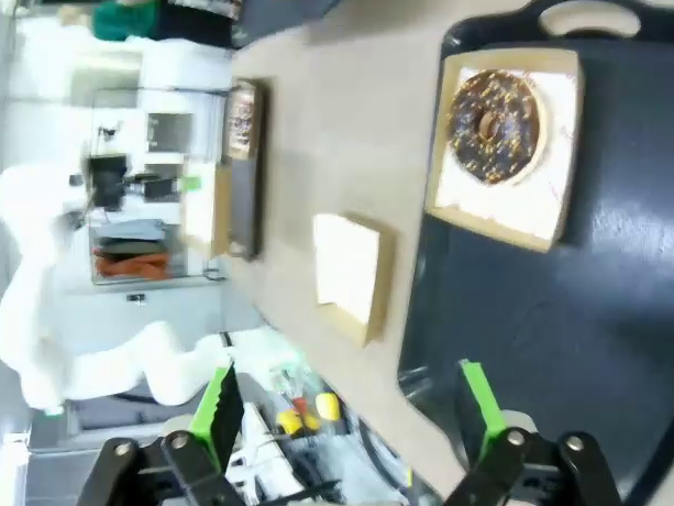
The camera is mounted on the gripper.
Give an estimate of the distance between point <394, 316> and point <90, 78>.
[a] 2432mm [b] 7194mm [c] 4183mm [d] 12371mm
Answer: c
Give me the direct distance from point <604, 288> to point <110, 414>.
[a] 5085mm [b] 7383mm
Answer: a
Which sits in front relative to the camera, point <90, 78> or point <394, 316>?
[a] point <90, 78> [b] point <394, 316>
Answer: b
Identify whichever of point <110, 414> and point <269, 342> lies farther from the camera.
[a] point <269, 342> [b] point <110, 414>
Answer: b
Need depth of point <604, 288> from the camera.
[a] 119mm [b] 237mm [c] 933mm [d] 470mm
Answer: b
